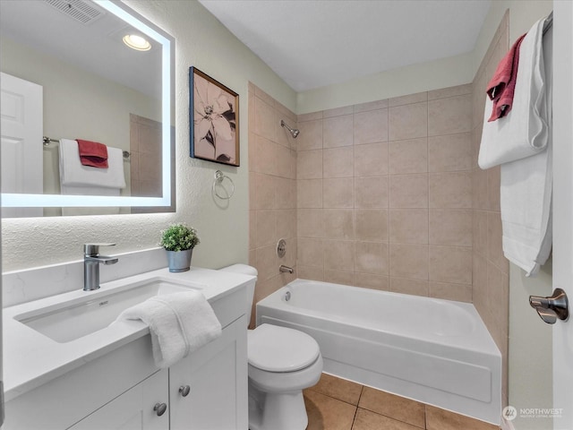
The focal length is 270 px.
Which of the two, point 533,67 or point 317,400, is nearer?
point 533,67

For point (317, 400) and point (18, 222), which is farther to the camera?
point (317, 400)

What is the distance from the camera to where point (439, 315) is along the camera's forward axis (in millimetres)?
2145

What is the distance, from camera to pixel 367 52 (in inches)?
82.1

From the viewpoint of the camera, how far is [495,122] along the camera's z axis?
114 centimetres

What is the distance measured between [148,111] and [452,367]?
2.17m

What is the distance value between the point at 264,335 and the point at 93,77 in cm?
158

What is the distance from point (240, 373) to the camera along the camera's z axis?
44.6 inches

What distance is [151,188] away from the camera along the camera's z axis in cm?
132

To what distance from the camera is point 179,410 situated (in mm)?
852

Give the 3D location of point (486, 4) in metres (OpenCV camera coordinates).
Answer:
(1.21, -1.27, 1.61)

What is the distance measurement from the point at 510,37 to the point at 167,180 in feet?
6.16

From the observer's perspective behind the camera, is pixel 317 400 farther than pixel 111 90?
Yes

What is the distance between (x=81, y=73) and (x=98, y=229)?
64 cm

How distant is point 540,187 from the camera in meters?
0.87

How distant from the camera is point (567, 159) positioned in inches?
22.4

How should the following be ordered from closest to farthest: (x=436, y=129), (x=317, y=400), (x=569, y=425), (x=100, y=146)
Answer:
1. (x=569, y=425)
2. (x=100, y=146)
3. (x=317, y=400)
4. (x=436, y=129)

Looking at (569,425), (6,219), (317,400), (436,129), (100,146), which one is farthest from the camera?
(436,129)

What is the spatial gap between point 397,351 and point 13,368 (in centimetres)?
178

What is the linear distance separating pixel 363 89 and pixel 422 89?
0.49 m

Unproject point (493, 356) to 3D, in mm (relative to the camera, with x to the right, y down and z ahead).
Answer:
(1139, 780, 1465)

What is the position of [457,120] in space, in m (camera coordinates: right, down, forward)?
(1.37, -0.76, 2.15)

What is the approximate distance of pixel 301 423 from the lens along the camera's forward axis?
1.41 meters
